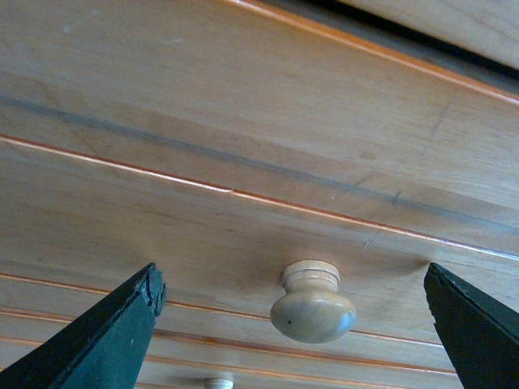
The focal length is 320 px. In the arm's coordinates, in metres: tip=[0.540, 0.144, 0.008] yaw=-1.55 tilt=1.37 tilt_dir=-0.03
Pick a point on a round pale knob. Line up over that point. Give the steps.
Round pale knob: pixel (312, 304)
Going straight down, the gripper lands at: (285, 270)
Offset right in the image ≈ 0.006 m
Offset up in the image ≈ -0.013 m
Image right, in the arm's axes = (cos(yaw), sin(yaw)) = (cos(-1.55), sin(-1.55)) = (0.021, -1.000)
Image up, in the arm's axes = (-sin(yaw), cos(yaw)) = (1.000, 0.021)
Move = offset right × image right + offset up × image up = 0.006 × (0.021, -1.000) + (-0.013) × (1.000, 0.021) = (-0.013, -0.006) m
Target = tip + move = (0.540, 0.144) + (-0.013, -0.006) = (0.527, 0.138) m
Distance to move = √((-0.013)² + (-0.006)²) = 0.014 m
Lined up to begin with (within 0.02 m)? 0.014 < 0.02, so yes
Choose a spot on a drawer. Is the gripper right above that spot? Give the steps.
Drawer: pixel (244, 121)
Going straight down, the gripper lands at: (285, 270)
Offset right in the image ≈ -0.024 m
Offset up in the image ≈ -0.003 m
Image right, in the arm's axes = (cos(yaw), sin(yaw)) = (cos(-1.55), sin(-1.55)) = (0.021, -1.000)
Image up, in the arm's axes = (-sin(yaw), cos(yaw)) = (1.000, 0.021)
Move = offset right × image right + offset up × image up = -0.024 × (0.021, -1.000) + (-0.003) × (1.000, 0.021) = (-0.004, 0.024) m
Target = tip + move = (0.540, 0.144) + (-0.004, 0.024) = (0.536, 0.168) m
Distance to move = √((-0.004)² + 0.024²) = 0.024 m
Lined up (within 0.02 m)? 0.024 ≥ 0.02, so no
